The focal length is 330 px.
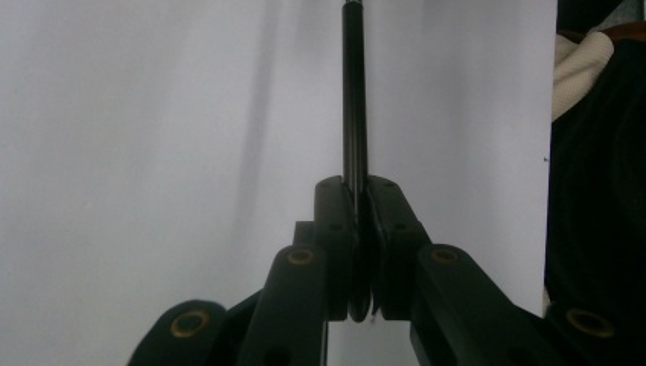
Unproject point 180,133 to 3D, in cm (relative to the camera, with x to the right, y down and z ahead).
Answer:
(-7.0, -2.4, 16.0)

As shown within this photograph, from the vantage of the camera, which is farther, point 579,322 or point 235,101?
point 235,101

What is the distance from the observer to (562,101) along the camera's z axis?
0.26m

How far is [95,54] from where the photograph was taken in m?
0.16

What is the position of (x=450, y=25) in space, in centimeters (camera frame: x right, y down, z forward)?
(7.3, -9.0, 18.9)

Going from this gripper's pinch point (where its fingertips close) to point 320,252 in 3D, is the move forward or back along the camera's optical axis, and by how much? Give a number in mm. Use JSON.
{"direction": "back", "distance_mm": 40}

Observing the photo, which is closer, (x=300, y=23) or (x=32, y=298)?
(x=32, y=298)

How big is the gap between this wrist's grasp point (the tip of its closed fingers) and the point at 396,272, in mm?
39

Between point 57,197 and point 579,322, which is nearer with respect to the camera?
point 579,322

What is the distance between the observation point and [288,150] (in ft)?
0.54

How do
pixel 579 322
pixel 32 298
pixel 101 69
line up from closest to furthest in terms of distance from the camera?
1. pixel 579 322
2. pixel 32 298
3. pixel 101 69

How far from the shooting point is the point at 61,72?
6.31 inches

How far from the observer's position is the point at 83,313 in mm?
139

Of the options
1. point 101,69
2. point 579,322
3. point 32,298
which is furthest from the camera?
point 101,69

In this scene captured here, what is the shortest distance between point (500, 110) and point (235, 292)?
6.53 inches

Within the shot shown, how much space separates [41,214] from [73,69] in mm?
71

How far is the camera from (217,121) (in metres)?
0.16

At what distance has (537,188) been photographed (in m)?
0.17

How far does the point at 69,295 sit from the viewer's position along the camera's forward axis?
0.14 metres

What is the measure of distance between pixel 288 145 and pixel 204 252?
0.06 meters

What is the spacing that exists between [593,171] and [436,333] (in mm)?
246

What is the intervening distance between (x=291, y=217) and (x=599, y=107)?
0.25 meters

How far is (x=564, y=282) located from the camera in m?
0.23

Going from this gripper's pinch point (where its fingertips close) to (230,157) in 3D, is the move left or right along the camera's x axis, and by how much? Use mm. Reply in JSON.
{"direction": "left", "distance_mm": 55}

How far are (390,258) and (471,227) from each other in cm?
10.6

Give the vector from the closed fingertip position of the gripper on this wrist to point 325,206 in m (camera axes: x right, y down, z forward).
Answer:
(-0.009, -0.001, -0.021)

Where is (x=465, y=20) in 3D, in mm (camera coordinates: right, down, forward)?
(82, -94, 190)
